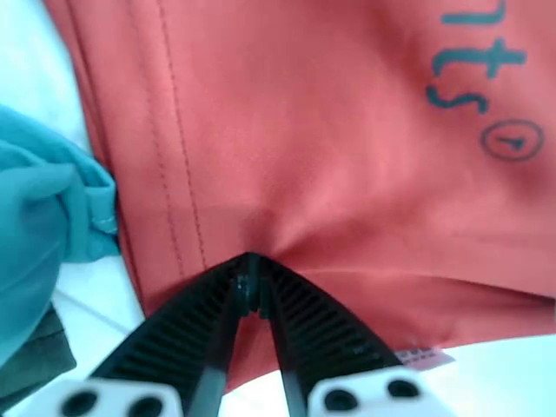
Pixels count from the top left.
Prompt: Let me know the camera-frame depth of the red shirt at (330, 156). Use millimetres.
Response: 115 millimetres.

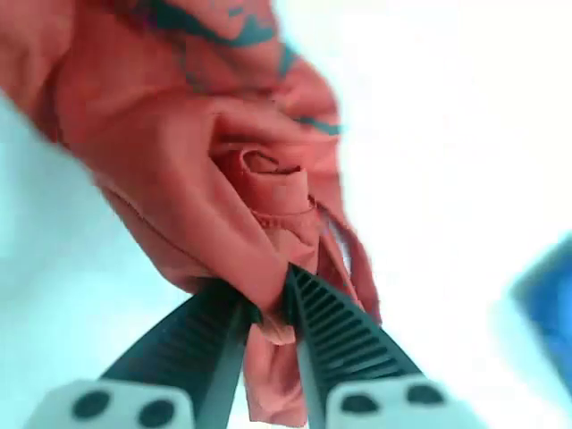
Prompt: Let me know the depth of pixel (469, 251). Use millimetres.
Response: 250 millimetres.

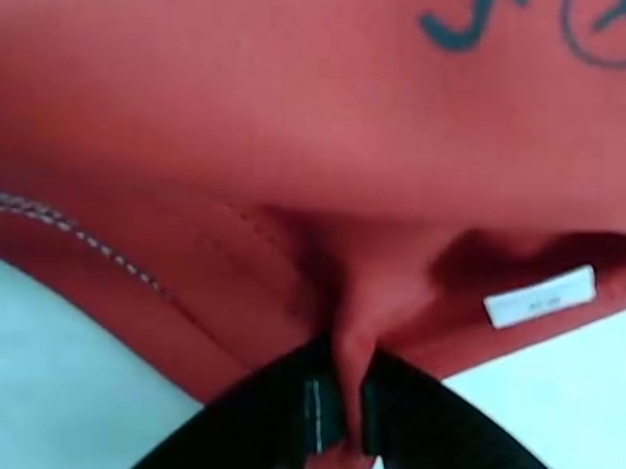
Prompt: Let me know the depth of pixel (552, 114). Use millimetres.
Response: 110 millimetres.

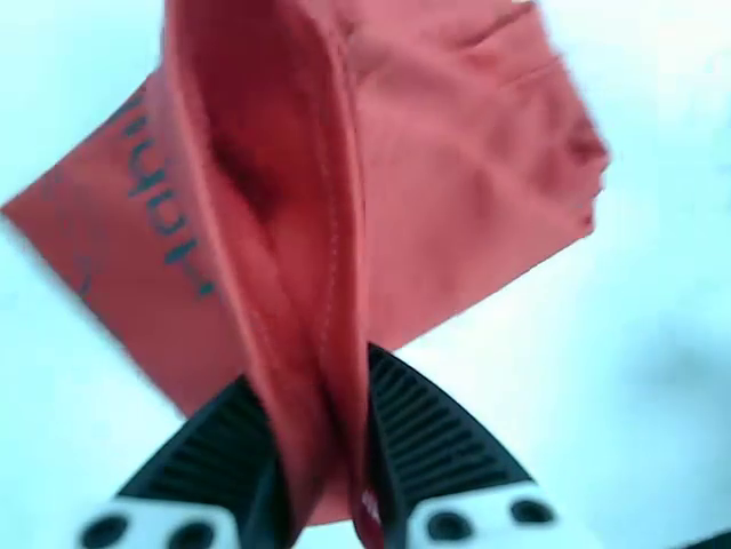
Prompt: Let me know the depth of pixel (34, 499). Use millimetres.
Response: 242 millimetres.

